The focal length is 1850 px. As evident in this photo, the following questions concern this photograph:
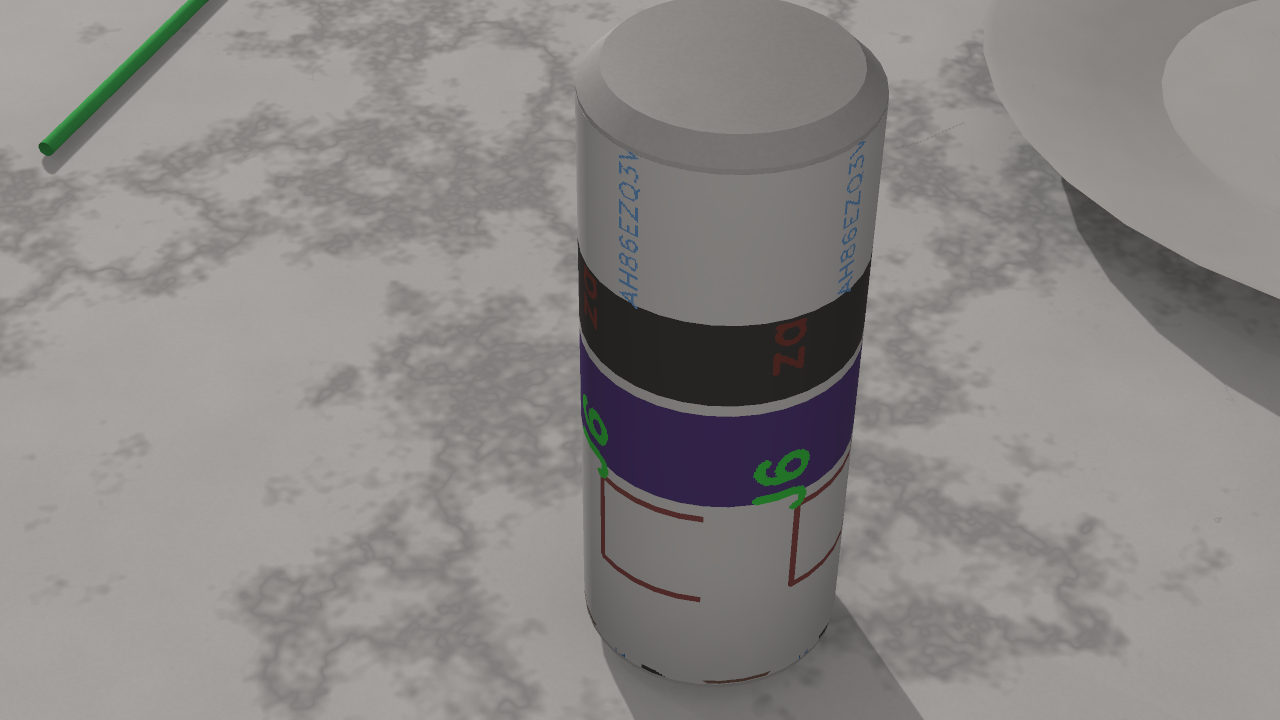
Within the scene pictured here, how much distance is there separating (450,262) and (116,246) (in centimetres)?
9.0

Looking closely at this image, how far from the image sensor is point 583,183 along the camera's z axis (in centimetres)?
31.7

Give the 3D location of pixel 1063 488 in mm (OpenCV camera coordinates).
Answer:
(97, 29, 425)

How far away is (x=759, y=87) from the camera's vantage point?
305mm

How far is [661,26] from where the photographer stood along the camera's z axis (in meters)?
0.320

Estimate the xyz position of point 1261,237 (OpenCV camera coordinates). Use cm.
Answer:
(16.2, -3.2, 48.2)

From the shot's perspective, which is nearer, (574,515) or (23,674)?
(23,674)

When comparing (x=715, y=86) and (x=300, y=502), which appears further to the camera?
(x=300, y=502)

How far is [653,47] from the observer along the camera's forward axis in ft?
1.031

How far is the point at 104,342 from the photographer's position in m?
0.463

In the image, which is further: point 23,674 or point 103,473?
point 103,473

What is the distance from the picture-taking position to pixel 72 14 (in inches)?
23.14

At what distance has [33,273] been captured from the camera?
485 mm

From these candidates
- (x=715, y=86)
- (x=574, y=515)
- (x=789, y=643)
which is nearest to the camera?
(x=715, y=86)

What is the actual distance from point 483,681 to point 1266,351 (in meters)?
0.217

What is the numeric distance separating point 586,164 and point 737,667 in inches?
4.53

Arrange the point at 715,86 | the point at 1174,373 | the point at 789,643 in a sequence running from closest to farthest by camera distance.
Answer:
the point at 715,86 → the point at 789,643 → the point at 1174,373

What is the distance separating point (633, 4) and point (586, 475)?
26.9 centimetres

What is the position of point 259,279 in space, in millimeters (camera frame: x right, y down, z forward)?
(-99, -21, 483)

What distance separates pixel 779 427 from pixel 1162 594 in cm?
11.8

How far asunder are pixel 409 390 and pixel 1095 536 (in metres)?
0.165

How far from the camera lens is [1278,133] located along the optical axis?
532mm

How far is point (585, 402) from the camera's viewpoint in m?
0.351
